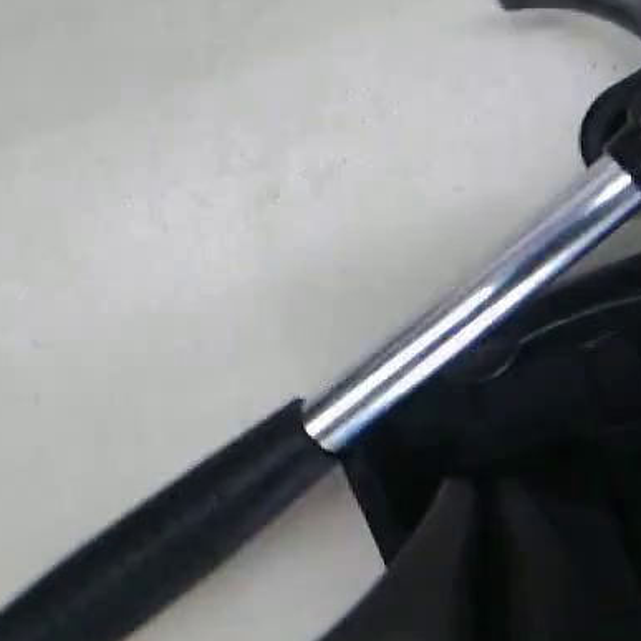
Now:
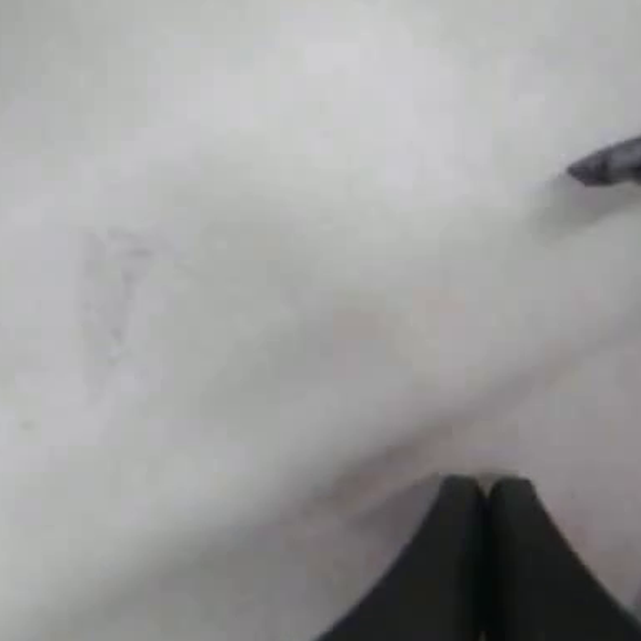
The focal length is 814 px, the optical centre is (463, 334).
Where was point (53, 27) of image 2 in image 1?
out of view
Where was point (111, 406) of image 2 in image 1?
[197, 8]
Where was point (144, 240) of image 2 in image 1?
out of view
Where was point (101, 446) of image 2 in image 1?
[187, 32]
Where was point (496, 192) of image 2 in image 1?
out of view
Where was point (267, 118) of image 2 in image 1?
out of view
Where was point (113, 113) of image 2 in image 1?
out of view
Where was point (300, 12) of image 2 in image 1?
out of view
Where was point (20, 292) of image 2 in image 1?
out of view
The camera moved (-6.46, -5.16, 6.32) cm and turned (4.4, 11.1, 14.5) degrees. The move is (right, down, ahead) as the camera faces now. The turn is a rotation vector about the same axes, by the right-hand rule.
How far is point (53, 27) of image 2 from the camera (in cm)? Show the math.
In image 1: out of view, so can't triangulate
Depth by eye: about 11.7 cm
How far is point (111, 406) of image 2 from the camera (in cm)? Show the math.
In image 1: (197, 8)
Lens distortion: small
With the camera's turn undone = (197, 8) rotated by (-4.4, -11.1, -14.5) degrees = (-54, 153)
Parallax in y = 153 - 406 = -253 px
Pixels from centre = 153 - 334 = -181 px
Depth = (focal length * move down - pixels from centre * move ahead) / parallax = (814 * (-5.16) - (-181) * 6.32) / (-253) = (-4200.24 - (-1143.92)) / (-253) = -3056.32 / (-253) = 12.1 cm
